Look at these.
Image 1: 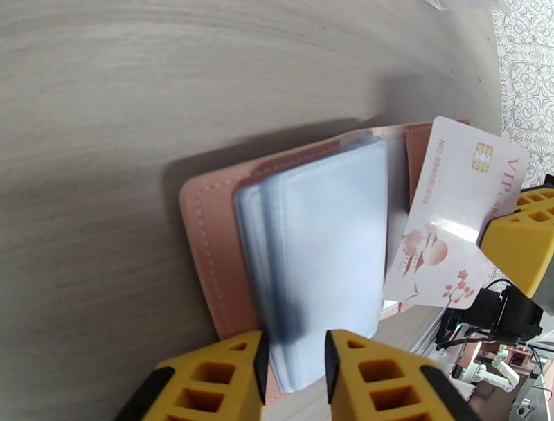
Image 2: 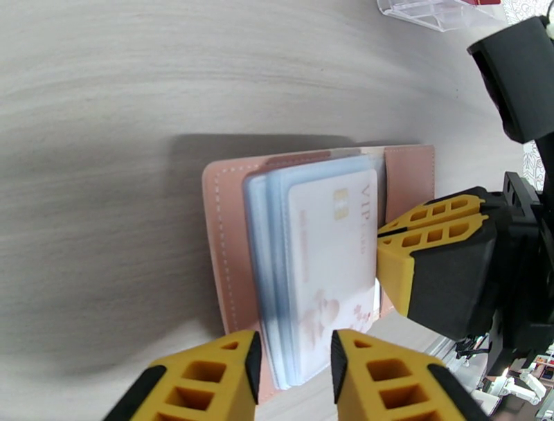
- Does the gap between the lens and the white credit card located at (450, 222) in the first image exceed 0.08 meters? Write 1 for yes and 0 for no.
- 1
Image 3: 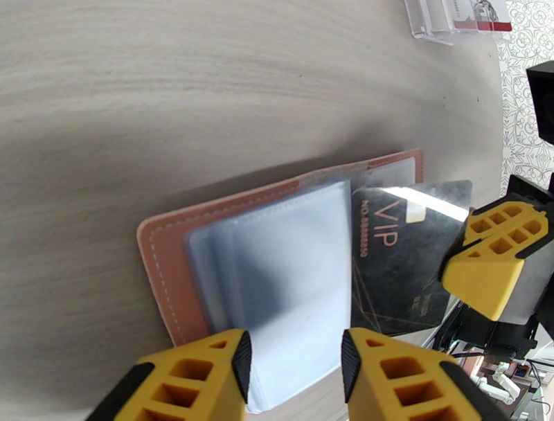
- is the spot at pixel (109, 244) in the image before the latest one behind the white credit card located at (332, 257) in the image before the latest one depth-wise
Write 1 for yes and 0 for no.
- 0
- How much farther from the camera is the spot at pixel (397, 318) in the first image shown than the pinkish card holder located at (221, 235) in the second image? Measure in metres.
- 0.099 meters
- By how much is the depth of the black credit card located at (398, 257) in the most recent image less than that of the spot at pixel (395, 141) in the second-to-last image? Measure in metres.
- 0.044 meters
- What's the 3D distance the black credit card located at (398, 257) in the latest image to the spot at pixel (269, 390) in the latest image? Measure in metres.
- 0.081 meters
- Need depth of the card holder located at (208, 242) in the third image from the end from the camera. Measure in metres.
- 0.071 meters
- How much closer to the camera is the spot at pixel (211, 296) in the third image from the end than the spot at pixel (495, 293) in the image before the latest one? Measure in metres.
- 0.023 meters
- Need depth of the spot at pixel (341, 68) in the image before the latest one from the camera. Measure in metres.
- 0.130 meters
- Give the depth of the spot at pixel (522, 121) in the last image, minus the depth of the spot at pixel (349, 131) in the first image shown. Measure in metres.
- 0.366 meters
